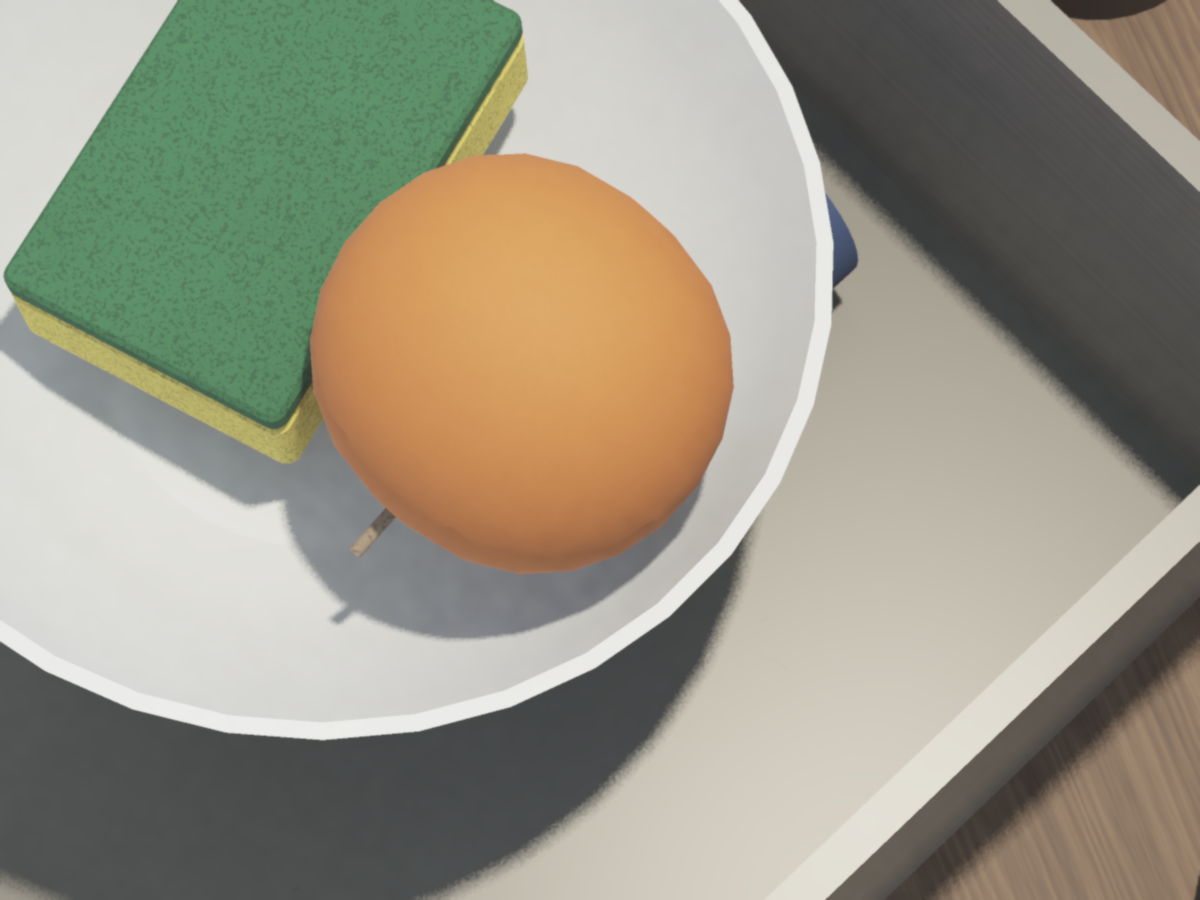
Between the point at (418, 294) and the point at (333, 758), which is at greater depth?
point at (333, 758)
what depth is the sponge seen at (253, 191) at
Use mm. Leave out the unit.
636
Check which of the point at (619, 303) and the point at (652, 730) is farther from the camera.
point at (652, 730)
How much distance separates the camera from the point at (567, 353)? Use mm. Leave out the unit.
578
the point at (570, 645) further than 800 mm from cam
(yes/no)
no
